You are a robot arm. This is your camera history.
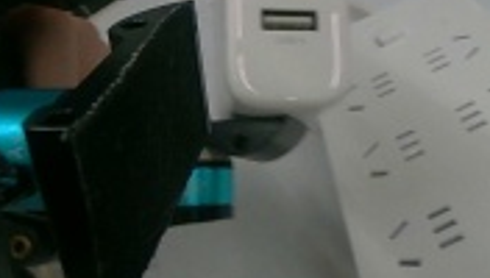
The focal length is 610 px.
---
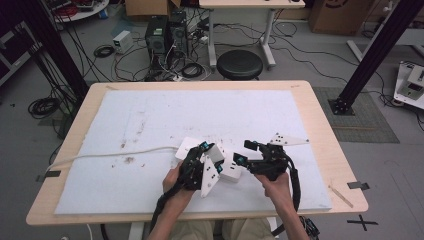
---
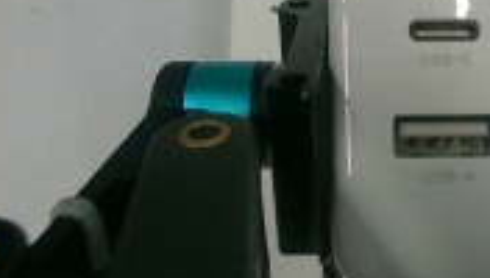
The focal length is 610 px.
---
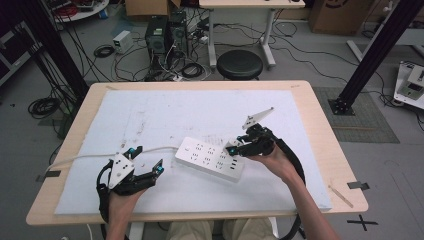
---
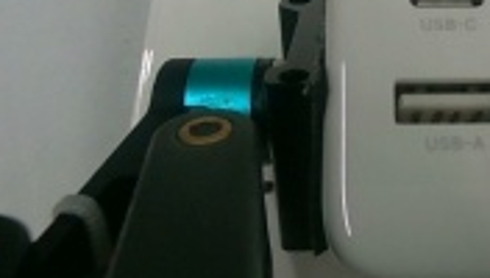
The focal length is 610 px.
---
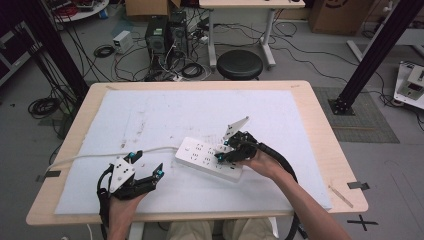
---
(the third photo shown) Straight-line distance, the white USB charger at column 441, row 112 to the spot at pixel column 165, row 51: sixteen centimetres.
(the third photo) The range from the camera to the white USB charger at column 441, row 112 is nine centimetres.
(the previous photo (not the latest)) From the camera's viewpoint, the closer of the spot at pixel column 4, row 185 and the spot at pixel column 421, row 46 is the spot at pixel column 421, row 46.
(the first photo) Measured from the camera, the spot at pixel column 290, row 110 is thirteen centimetres away.
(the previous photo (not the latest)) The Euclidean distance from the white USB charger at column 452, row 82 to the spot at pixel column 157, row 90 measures four centimetres.
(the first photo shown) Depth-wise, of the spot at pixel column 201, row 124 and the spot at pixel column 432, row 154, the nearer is the spot at pixel column 201, row 124.
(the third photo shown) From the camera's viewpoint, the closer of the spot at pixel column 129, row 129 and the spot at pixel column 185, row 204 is the spot at pixel column 185, row 204.
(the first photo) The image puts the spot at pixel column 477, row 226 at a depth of eighteen centimetres.
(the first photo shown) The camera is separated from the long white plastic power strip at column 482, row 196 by eighteen centimetres.
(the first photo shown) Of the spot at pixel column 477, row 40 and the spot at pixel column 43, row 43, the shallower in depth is the spot at pixel column 43, row 43.
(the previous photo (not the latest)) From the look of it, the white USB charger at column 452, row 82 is seven centimetres from the camera.
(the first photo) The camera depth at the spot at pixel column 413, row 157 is twenty-one centimetres.
